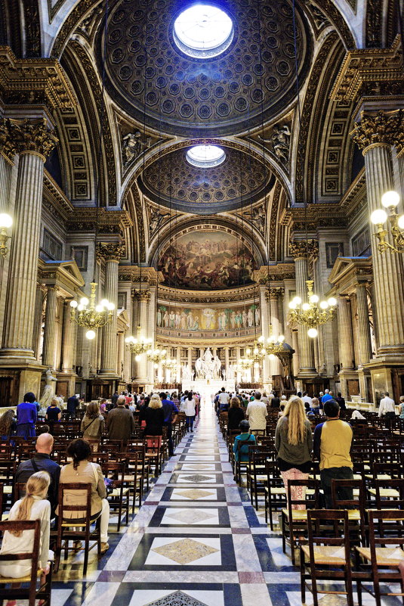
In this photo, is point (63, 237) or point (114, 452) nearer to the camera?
point (114, 452)

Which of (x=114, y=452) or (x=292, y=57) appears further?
(x=292, y=57)

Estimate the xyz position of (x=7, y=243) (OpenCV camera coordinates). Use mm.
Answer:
(-5689, -1727, 12680)

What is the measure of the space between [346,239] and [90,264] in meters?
13.5

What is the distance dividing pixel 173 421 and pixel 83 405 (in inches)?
272

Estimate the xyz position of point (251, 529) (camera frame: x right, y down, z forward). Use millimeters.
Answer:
(629, 2893, 5543)

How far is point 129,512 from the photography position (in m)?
6.40

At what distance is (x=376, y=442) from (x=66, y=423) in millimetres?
7284

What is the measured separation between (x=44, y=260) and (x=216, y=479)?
13.4m

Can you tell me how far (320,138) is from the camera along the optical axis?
22.1m

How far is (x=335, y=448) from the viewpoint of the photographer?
4.84 meters

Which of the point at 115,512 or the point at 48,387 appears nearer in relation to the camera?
the point at 115,512

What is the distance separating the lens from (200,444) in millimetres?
14242

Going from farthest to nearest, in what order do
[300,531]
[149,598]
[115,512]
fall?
[115,512] > [300,531] > [149,598]

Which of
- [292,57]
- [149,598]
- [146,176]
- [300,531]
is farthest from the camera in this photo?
[146,176]

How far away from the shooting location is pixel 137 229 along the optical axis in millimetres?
34531

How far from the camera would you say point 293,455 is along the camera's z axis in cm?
533

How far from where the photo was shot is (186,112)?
2736cm

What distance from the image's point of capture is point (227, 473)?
9.43 metres

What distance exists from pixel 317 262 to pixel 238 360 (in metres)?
21.9

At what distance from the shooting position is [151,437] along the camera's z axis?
9273mm

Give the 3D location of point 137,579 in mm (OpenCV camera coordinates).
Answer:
(-601, 2588, 4051)

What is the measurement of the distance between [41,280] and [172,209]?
65.3ft
